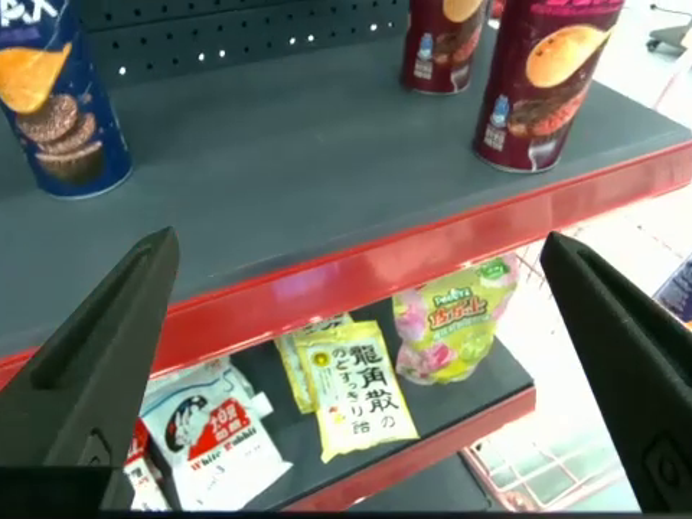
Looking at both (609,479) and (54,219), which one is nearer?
(54,219)

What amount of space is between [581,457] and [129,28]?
1218 millimetres

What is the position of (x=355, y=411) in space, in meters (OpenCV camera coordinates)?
(0.013, 0.205, 0.634)

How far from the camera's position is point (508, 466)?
103.1 cm

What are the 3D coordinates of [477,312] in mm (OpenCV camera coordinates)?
(176, 70, 635)

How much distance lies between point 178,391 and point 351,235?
42.8 centimetres

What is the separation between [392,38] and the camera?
0.55m

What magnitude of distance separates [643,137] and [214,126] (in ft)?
1.16

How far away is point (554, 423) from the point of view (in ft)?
3.81

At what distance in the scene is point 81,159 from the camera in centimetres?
31.0

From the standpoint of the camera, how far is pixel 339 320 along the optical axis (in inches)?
29.15

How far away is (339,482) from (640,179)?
0.47m

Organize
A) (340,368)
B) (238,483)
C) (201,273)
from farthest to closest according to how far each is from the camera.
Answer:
(340,368) > (238,483) > (201,273)

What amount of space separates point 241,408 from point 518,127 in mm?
472

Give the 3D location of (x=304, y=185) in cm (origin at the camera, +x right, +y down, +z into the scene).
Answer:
(-2.9, -5.3, 33.9)

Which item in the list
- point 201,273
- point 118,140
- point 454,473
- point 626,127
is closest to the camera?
point 201,273

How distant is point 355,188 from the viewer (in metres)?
0.34

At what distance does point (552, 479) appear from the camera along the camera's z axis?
1.05 metres

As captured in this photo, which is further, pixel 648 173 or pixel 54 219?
pixel 648 173

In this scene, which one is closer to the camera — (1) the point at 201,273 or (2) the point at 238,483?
(1) the point at 201,273

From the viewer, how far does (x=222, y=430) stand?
59.2 cm

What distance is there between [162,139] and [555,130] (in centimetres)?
30.2

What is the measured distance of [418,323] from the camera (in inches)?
24.41
